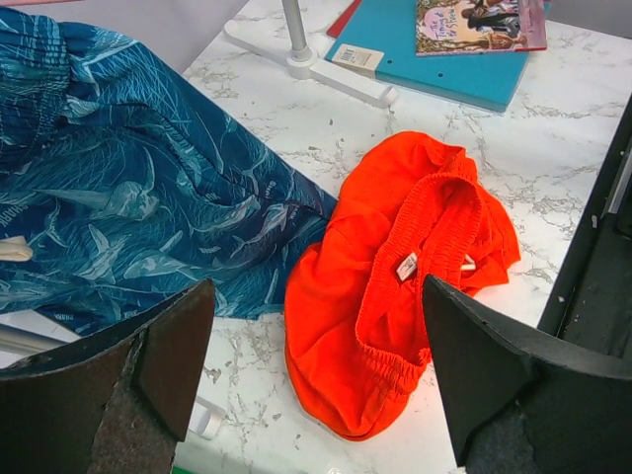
Estimate the camera's range to the spot at pixel [503, 210]. Measure in cm. A rough figure will do. Just the number. -> 52
What's the camera's distance to the spot at pixel [117, 104]? Measure in cm. A rough figure will do. Just the number. -> 22
Less than 30 cm from the camera: is that where the spot at pixel [456, 49] is? Yes or no? -> no
depth of the spot at pixel [36, 159]
Measure in cm. A rough figure will do. Just the number. -> 25
Find the real distance, not the image one, between the spot at pixel [117, 104] and the spot at pixel [430, 235]. Measure in cm. A rough figure will do. Just the number. -> 36
Based on this photo, what's the distance between the spot at pixel [438, 168] and the spot at pixel [456, 49]? Measure in cm. A rough figure will do. Just the number. -> 24
Which of the two, the spot at pixel [438, 168] or the spot at pixel [303, 344], is further from the camera? -> spot at pixel [438, 168]
The spot at pixel [430, 235] — depth? Measure in cm. A rough figure will do. Just the number. -> 47
